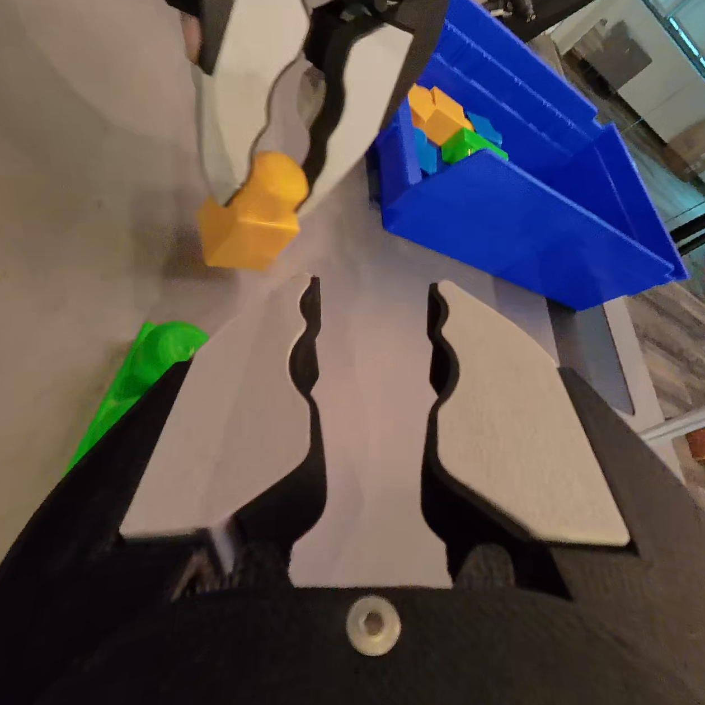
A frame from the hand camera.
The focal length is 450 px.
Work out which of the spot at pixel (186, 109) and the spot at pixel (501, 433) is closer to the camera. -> The spot at pixel (501, 433) is closer to the camera.
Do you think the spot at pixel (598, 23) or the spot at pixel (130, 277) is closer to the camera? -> I'd say the spot at pixel (130, 277).
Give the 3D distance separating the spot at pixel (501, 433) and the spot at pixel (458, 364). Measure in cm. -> Around 1.9 centimetres, point to point.
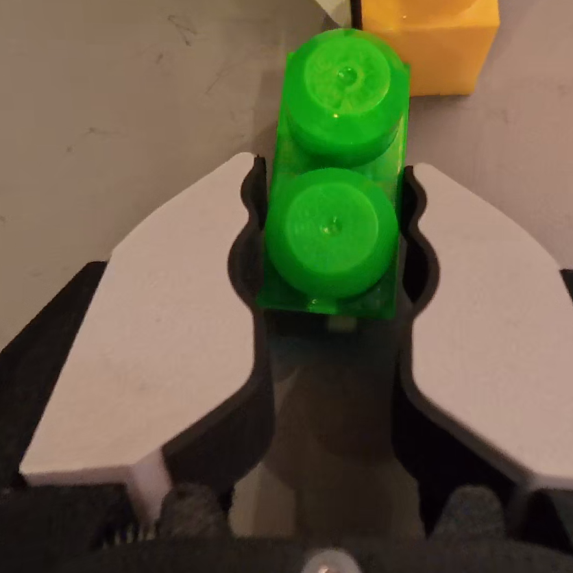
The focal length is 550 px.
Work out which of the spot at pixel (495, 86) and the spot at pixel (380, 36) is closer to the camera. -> The spot at pixel (380, 36) is closer to the camera.
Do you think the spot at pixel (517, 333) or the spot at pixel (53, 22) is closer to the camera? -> I'd say the spot at pixel (517, 333).
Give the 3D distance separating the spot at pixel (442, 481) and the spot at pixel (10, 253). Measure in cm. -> Around 14.3 centimetres, point to point.
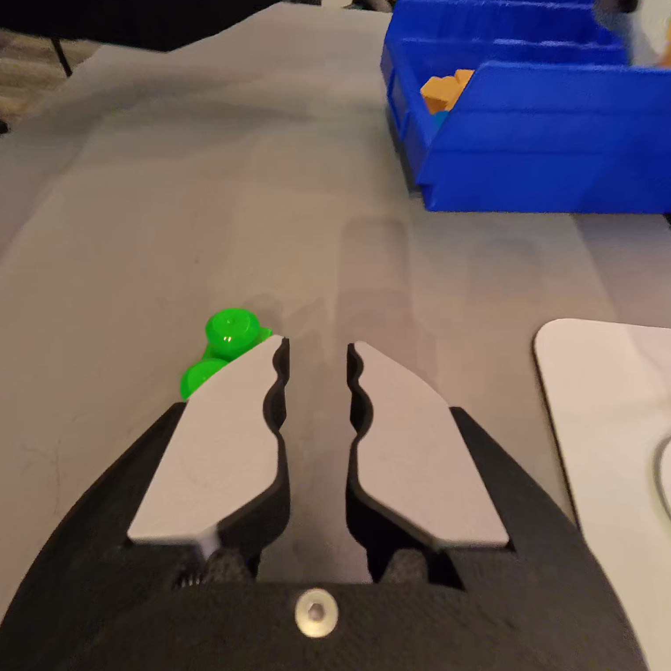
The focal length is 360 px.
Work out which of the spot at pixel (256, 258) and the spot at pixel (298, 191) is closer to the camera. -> The spot at pixel (256, 258) is closer to the camera.
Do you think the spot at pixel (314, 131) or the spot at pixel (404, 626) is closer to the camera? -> I'd say the spot at pixel (404, 626).
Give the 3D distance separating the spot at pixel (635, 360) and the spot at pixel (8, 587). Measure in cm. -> Around 34.6 centimetres, point to point.
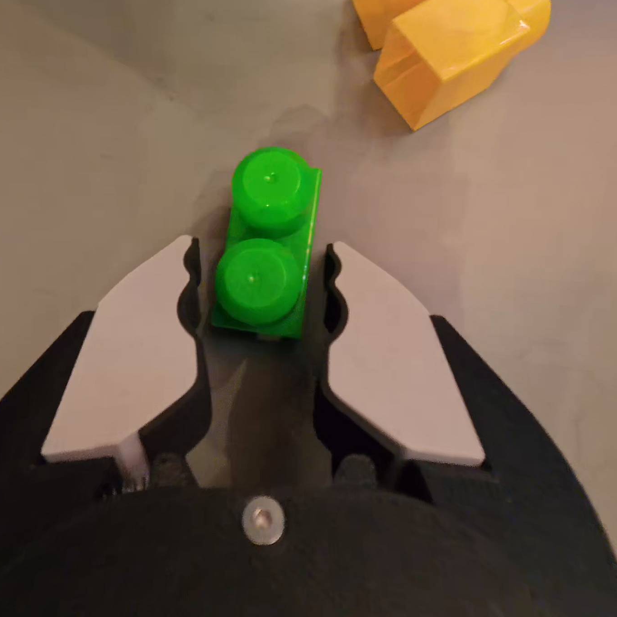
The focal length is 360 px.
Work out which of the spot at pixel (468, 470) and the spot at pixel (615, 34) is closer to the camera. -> The spot at pixel (468, 470) is closer to the camera.
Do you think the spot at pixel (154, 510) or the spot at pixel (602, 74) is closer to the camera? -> I'd say the spot at pixel (154, 510).
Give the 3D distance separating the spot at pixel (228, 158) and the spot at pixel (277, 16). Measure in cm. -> Around 7.5 centimetres, point to point.
